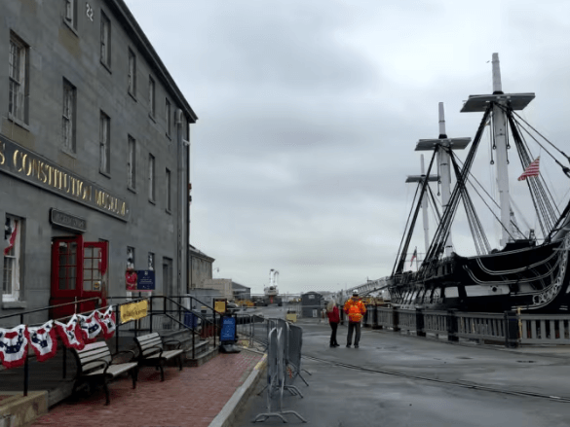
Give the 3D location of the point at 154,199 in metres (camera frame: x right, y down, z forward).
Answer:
(-5.21, -0.54, 26.67)

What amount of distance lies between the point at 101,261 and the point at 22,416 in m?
9.81

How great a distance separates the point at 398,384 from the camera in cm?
1308

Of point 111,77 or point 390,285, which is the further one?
point 390,285

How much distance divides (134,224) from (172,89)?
28.7 feet

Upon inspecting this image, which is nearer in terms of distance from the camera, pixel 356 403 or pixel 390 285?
pixel 356 403

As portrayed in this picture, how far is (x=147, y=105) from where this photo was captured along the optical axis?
84.8 ft

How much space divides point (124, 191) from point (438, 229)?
129ft

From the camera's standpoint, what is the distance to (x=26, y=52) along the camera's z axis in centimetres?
1491

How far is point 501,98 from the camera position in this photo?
154 ft

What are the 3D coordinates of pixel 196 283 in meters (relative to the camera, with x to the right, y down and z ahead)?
(-10.41, 8.23, 78.56)

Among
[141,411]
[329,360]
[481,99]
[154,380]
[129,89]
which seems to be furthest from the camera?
[481,99]

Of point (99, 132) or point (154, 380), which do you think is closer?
point (154, 380)

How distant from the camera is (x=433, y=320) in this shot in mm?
26022

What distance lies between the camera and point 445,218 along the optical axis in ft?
181

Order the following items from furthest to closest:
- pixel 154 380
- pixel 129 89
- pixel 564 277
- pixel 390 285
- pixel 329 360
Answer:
pixel 390 285 > pixel 564 277 > pixel 129 89 > pixel 329 360 > pixel 154 380

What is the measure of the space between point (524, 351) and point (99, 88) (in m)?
14.5

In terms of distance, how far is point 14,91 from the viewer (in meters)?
14.5

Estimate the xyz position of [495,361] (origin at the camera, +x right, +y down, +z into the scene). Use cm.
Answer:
(523, 369, 1692)

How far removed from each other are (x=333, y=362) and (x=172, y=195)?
580 inches

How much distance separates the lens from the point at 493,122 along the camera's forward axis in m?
47.6

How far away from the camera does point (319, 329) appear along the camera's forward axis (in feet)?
114

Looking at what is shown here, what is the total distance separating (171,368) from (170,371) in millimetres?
497
